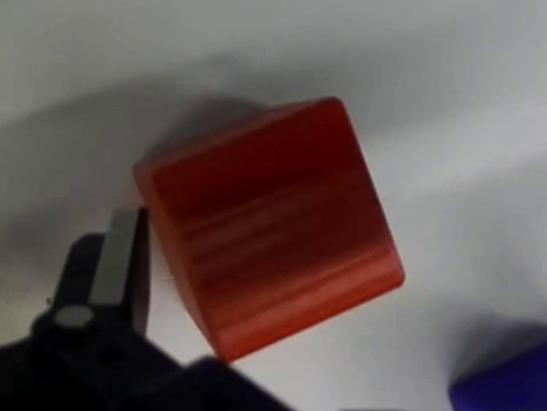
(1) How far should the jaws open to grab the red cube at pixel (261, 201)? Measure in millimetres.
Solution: 53 millimetres, roughly.
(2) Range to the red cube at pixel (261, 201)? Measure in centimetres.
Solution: Depth: 19.1 centimetres.
